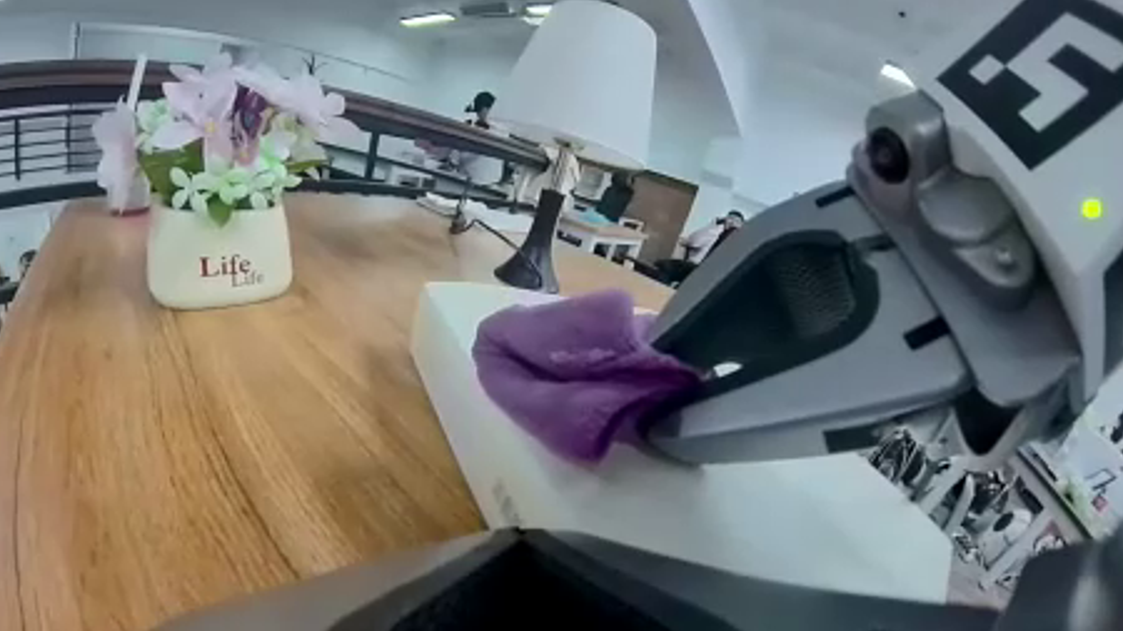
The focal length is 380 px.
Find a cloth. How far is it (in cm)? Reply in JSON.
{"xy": [582, 370], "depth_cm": 12.0}
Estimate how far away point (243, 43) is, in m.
3.447
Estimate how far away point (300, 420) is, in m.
0.193
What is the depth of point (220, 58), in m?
0.208
